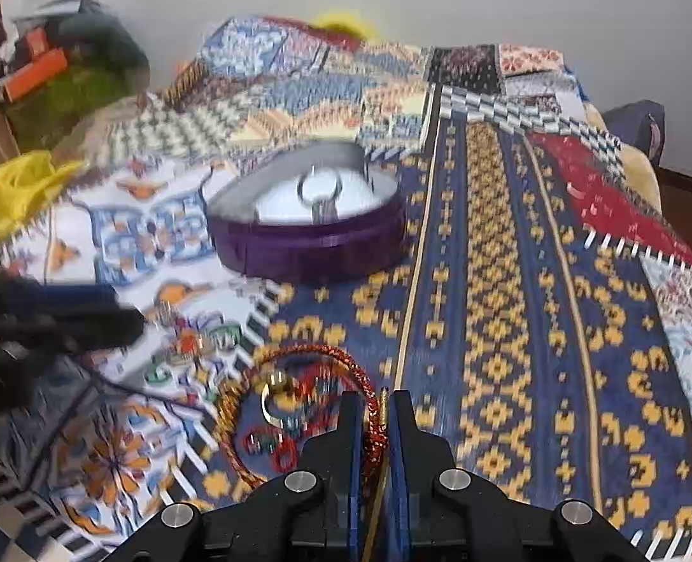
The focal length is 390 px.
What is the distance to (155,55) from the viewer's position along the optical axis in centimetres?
140.4

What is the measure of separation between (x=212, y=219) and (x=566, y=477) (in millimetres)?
187

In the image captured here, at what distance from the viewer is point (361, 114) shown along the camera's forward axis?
316mm

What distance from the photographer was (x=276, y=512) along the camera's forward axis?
0.066 meters

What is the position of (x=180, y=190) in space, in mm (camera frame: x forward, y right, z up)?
(276, -126, 70)

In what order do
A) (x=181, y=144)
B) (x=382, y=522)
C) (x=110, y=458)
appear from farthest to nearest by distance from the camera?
1. (x=181, y=144)
2. (x=110, y=458)
3. (x=382, y=522)

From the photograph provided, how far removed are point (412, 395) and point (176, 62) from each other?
1815 millimetres

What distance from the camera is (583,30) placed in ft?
3.287

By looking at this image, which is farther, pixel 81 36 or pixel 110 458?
pixel 81 36

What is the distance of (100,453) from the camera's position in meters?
0.124

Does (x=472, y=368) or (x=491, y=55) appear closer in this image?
(x=472, y=368)

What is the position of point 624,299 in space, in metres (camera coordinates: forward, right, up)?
(0.152, 0.130, -0.007)

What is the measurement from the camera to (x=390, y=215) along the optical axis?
17.2 cm

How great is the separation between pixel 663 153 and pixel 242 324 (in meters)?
1.829

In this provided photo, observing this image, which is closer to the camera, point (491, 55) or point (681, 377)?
point (681, 377)

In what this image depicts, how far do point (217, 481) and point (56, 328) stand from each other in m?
0.079

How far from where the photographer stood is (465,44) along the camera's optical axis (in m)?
1.188

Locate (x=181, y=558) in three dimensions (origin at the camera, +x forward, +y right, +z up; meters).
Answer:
(0.051, -0.030, -0.047)

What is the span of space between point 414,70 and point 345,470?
2.478ft

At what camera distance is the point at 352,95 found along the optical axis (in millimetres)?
334

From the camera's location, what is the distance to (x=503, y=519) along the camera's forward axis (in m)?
0.060

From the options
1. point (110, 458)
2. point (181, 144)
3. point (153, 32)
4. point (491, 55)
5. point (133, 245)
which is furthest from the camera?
point (153, 32)

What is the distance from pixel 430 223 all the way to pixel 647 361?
0.131m
